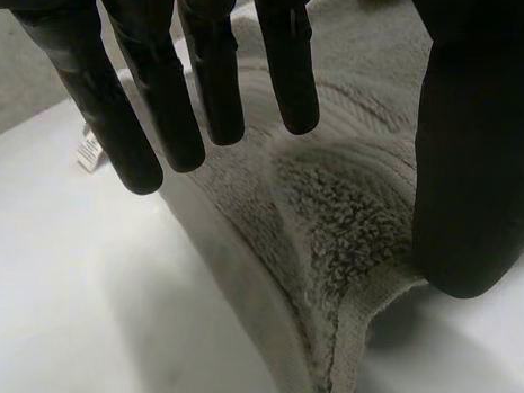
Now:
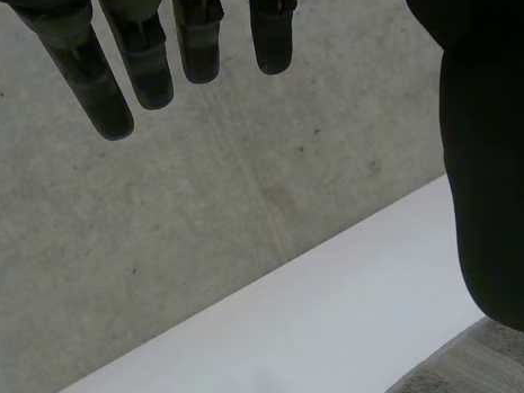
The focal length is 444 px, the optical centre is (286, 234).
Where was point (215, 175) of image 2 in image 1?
out of view
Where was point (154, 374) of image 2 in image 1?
[49, 131]
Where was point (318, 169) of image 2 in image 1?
out of view
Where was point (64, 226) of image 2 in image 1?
out of view
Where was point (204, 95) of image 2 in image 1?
out of view
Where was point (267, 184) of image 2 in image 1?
out of view
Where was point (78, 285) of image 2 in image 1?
out of view
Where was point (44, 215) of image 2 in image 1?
out of view
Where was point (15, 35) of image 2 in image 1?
out of view
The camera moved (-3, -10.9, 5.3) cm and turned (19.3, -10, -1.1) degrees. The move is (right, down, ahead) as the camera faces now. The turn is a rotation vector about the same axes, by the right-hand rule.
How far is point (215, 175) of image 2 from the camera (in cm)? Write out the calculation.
Same point in image 1: out of view, so can't triangulate
Depth ≈ 65.5 cm
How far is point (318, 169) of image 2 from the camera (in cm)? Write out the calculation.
Same point in image 1: out of view, so can't triangulate
Depth ≈ 71.7 cm
